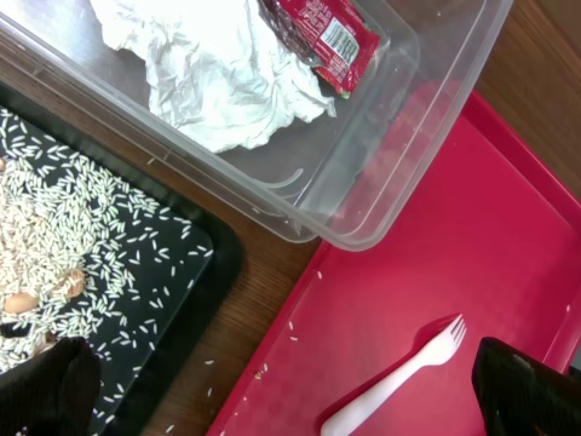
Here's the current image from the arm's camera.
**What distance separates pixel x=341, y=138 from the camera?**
About 29cm

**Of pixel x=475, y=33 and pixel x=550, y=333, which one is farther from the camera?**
Pixel x=550, y=333

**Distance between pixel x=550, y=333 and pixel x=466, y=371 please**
About 11cm

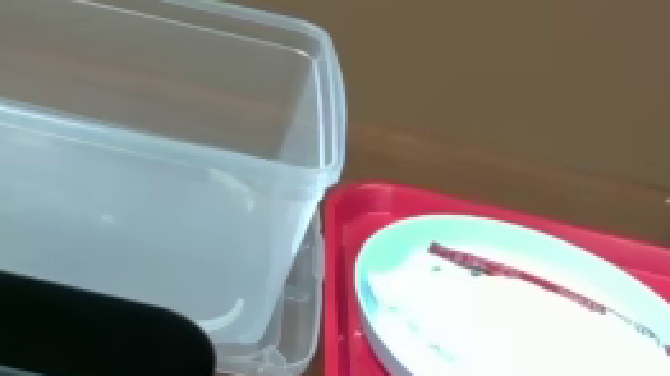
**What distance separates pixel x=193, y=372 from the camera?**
About 32cm

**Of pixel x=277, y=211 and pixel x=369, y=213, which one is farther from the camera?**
Pixel x=369, y=213

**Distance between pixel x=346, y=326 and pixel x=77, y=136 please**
About 17cm

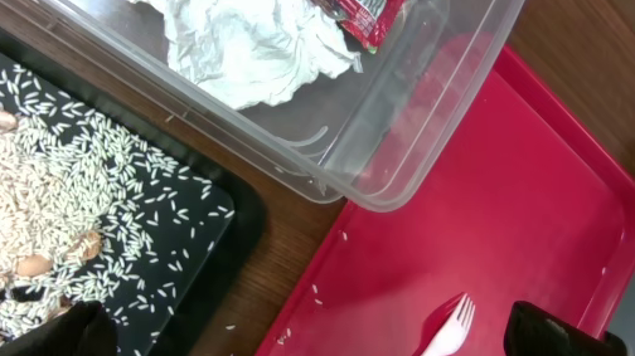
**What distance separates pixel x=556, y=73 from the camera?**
About 37cm

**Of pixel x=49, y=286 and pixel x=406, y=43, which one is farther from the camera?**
Pixel x=406, y=43

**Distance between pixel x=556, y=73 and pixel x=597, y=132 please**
About 8cm

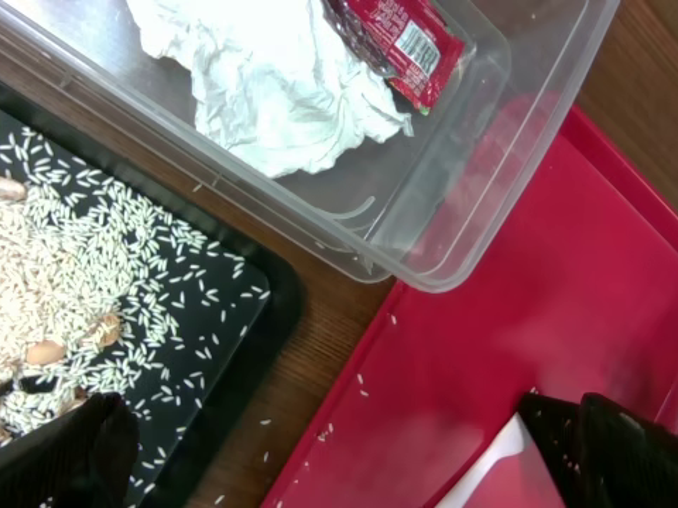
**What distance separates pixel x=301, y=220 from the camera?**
About 27cm

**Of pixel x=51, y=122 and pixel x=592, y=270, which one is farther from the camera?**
Pixel x=592, y=270

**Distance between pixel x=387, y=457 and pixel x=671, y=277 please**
About 29cm

